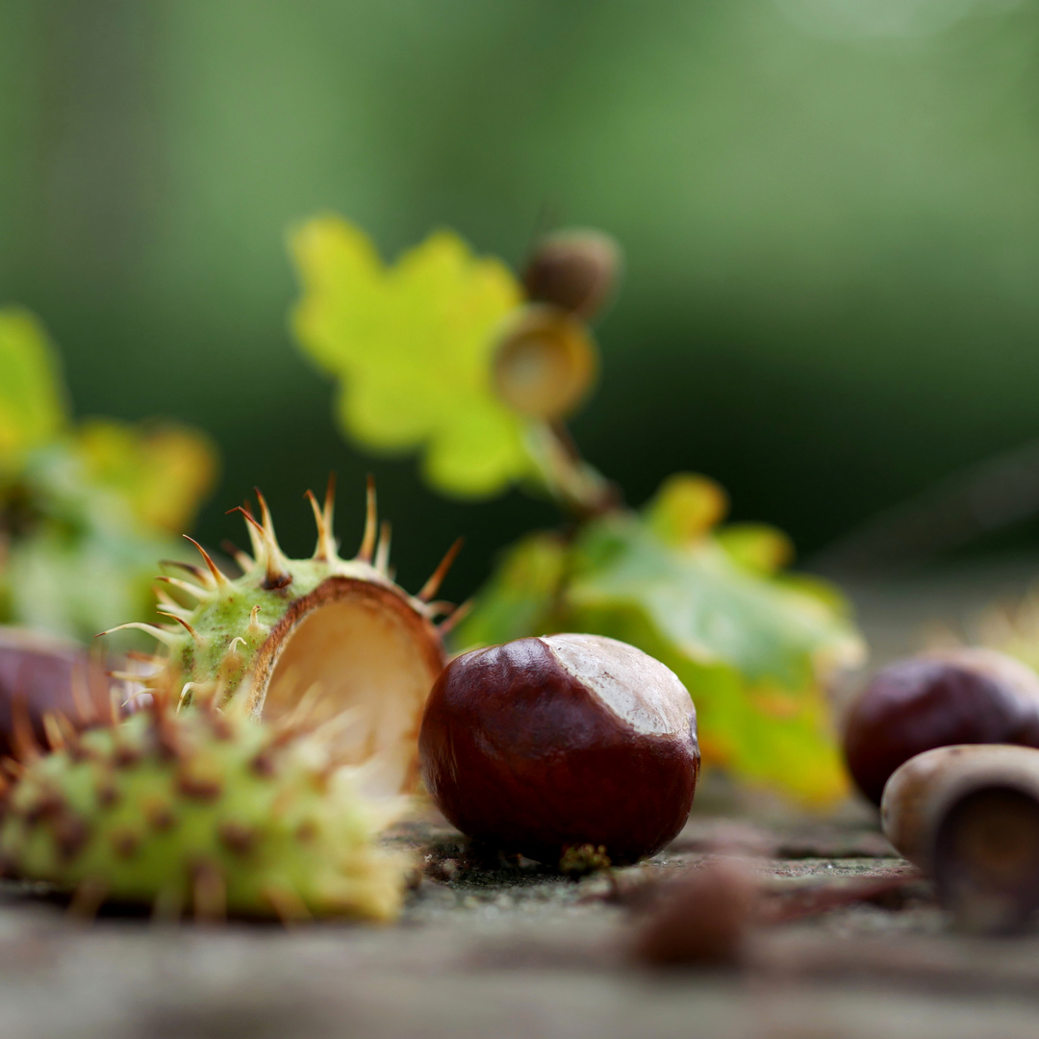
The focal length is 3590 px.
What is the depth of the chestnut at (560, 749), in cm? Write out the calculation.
Endpoints: (419, 747), (699, 747)
Physical size ≈ 3.4 cm
Size in the image = 699 − 419 = 280 px
Depth = focal length × physical size ÷ size in the image = 3590 × 3.4 ÷ 280 = 43.6 cm
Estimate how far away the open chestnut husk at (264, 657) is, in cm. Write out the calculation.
Endpoints: (120, 628), (417, 767)
Physical size ≈ 4.1 cm
Size in the image = √((417 − 120)² + (767 − 628)²) = 328 px
Depth = focal length × physical size ÷ size in the image = 3590 × 4.1 ÷ 328 = 44.9 cm
